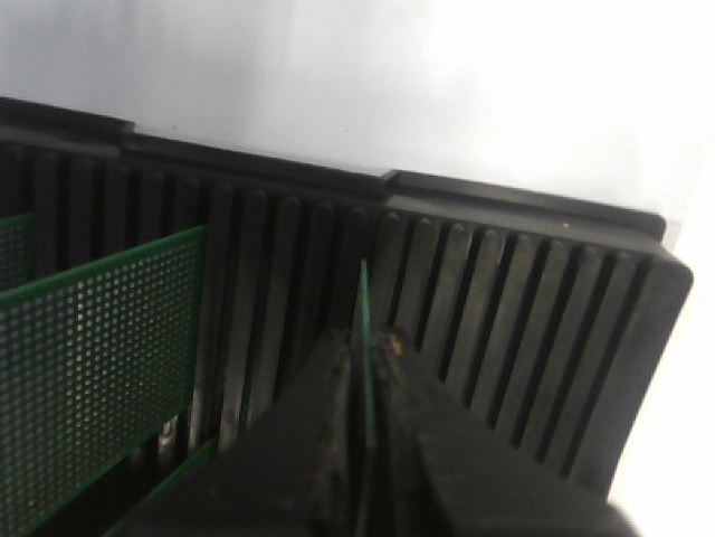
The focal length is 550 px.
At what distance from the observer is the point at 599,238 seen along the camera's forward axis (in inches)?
6.27

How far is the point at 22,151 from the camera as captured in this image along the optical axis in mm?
148

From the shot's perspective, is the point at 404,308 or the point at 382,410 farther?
the point at 404,308

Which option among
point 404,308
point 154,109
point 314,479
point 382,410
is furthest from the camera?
point 154,109

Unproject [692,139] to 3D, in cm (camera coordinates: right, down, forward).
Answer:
(10.8, -3.4, 18.0)

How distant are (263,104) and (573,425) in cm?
14.0

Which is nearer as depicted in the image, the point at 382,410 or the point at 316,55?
the point at 382,410

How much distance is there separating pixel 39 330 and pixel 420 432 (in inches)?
3.13

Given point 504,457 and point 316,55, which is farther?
point 316,55

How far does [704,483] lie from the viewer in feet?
0.685

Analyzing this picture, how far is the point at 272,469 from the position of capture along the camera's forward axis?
0.066m

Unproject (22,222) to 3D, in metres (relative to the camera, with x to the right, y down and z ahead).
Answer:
(-0.091, -0.006, 0.150)

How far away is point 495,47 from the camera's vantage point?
6.84 inches

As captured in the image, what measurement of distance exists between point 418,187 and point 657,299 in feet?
0.253

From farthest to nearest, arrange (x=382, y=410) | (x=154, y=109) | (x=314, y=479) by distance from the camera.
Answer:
1. (x=154, y=109)
2. (x=382, y=410)
3. (x=314, y=479)

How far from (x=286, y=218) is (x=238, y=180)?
0.056ft

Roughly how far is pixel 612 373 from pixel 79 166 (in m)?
0.161

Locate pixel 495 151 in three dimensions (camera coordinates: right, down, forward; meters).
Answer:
(0.045, -0.030, 0.181)

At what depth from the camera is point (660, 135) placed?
179 millimetres

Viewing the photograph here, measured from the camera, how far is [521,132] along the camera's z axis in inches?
7.07

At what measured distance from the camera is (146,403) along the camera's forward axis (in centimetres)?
15.0

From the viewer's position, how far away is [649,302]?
6.12 inches
